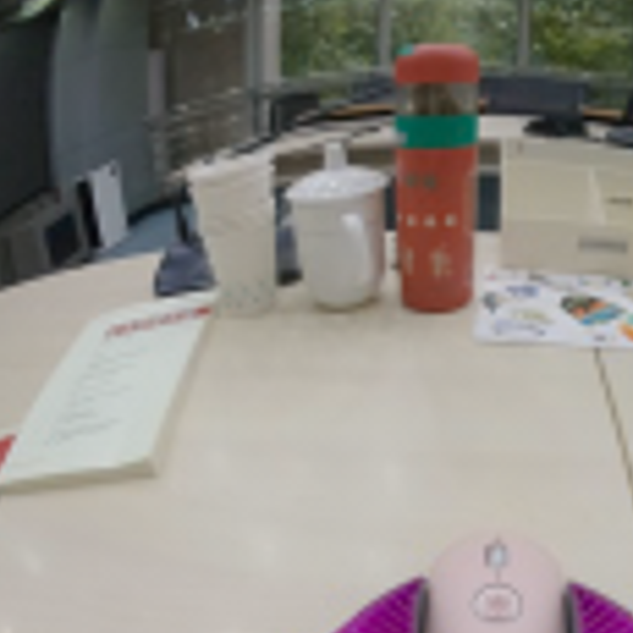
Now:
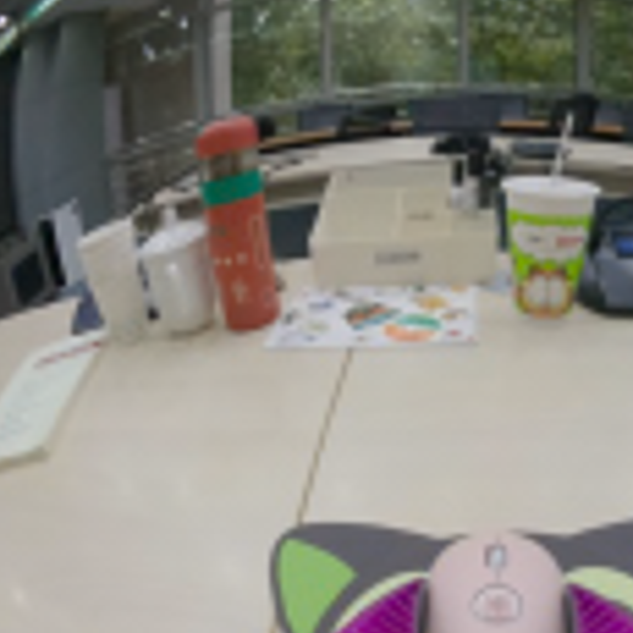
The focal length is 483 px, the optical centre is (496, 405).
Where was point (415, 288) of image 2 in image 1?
[621, 283]
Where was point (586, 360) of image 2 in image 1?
out of view
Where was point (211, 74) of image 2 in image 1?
[261, 42]
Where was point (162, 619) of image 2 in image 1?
out of view
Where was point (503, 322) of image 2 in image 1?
out of view
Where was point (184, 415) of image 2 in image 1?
[397, 424]
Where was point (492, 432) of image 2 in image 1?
out of view
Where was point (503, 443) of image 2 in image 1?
out of view
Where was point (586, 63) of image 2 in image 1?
out of view
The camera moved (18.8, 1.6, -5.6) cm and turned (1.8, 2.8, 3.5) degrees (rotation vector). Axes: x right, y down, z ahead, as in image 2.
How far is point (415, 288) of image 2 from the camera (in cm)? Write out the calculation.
Match in image 1: (621, 283)
Lens distortion: too large to triangulate
Estimated depth ≈ 53.3 cm
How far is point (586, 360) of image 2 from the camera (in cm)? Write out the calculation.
Match in image 1: out of view, so can't triangulate
Estimated depth ≈ 41.9 cm
